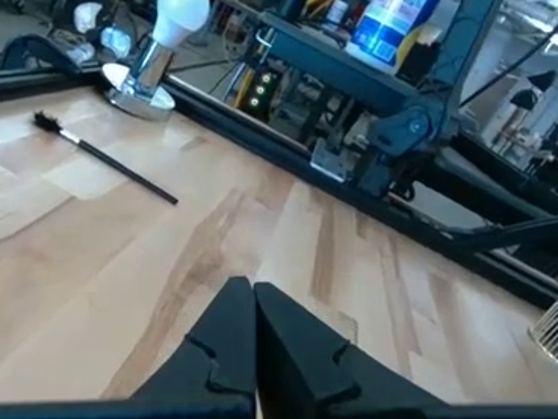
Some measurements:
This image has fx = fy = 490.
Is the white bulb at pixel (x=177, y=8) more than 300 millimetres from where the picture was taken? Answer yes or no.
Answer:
yes
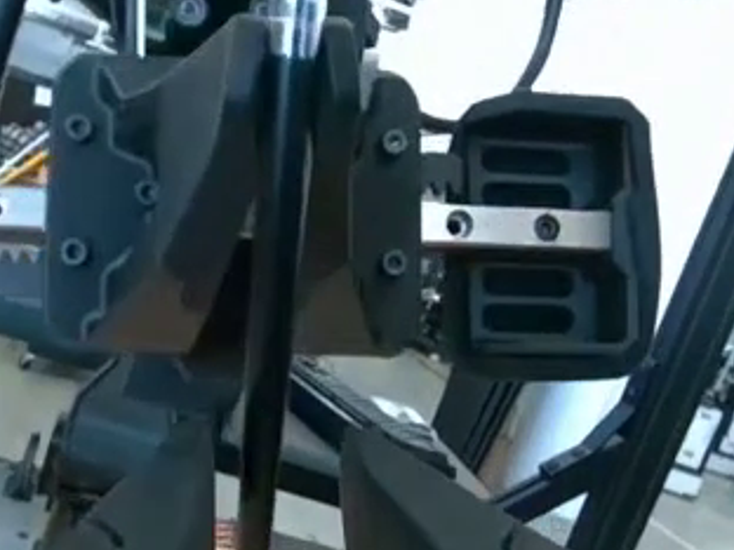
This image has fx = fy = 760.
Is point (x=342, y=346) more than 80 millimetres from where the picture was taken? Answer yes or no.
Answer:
yes
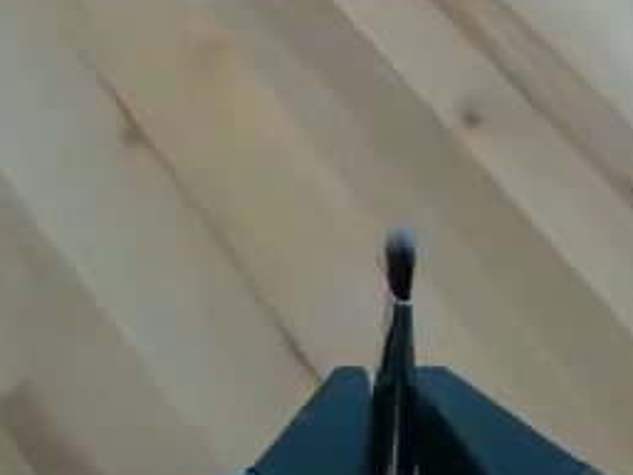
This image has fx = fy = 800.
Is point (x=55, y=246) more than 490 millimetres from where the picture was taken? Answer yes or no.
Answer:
no
